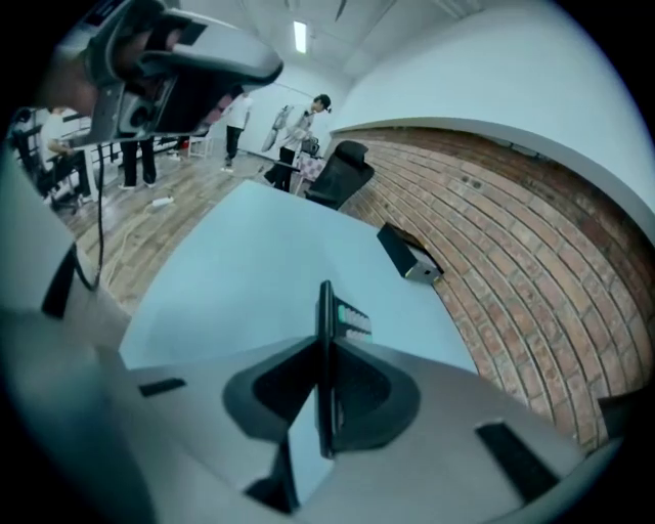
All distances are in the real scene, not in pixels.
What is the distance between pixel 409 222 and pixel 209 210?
1.837m

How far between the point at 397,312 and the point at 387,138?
4.838 ft

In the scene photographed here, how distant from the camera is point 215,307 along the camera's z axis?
18.4cm

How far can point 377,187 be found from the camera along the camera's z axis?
1.106 metres

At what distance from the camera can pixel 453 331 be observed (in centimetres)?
40.5

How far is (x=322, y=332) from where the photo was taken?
0.103 m

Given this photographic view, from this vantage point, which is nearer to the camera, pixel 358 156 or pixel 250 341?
pixel 250 341

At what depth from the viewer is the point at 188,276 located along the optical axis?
19.1 cm

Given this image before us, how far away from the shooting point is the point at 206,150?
7.657 feet

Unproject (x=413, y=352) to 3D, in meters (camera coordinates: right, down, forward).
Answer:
(0.188, 0.199, 0.280)

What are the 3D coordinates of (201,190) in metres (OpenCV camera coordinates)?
(-1.602, -0.892, 1.510)

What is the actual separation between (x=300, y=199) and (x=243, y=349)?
56.2 centimetres

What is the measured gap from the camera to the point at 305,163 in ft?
5.725

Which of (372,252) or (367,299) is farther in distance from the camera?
(372,252)

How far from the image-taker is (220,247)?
10.17 inches

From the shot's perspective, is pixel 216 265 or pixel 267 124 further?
pixel 267 124

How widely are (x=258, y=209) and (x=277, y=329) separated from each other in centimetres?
34.3

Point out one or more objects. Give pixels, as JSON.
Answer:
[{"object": "calculator", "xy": [354, 321]}]
